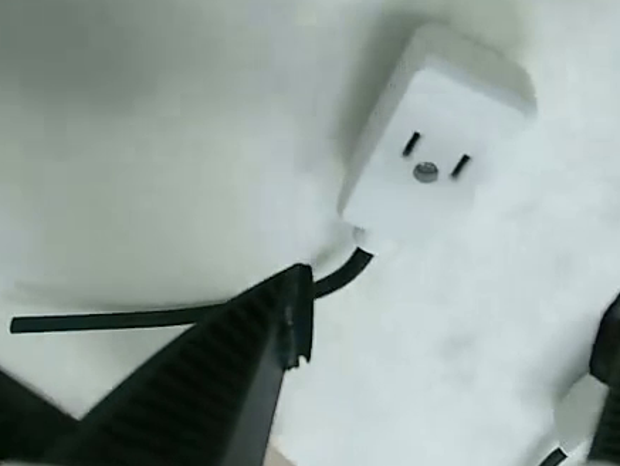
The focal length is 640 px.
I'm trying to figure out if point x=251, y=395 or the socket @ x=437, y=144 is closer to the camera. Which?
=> point x=251, y=395
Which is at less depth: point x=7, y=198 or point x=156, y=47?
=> point x=156, y=47
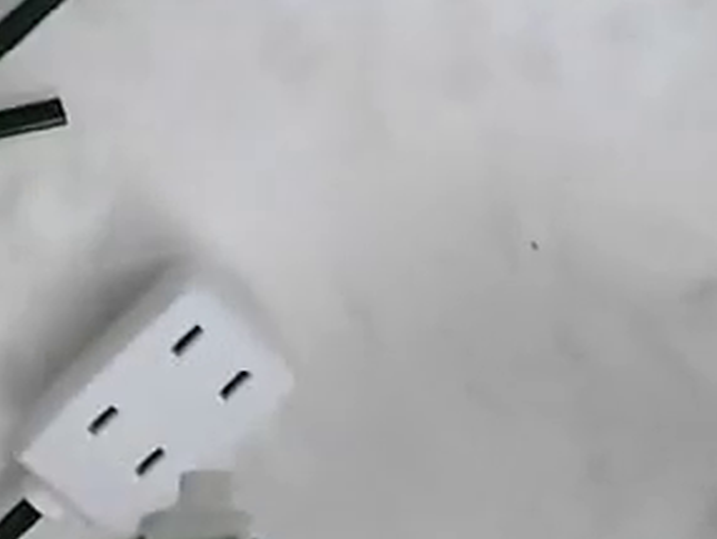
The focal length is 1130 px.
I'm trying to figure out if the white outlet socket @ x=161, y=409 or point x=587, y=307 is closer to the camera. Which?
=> the white outlet socket @ x=161, y=409
